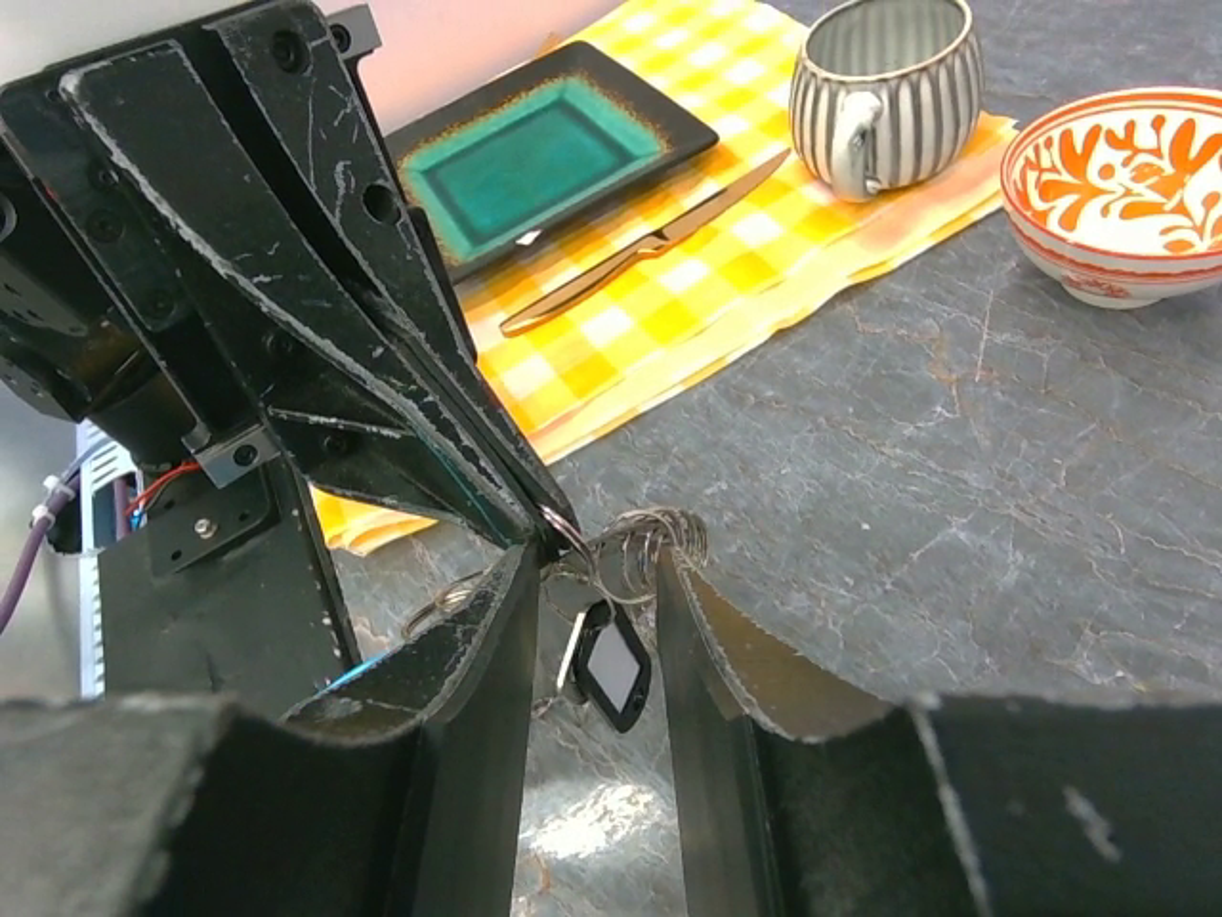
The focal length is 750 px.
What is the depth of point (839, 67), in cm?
42.0
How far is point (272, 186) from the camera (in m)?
0.151
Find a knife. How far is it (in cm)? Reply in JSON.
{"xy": [718, 201], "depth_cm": 45.5}
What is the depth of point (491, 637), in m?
0.099
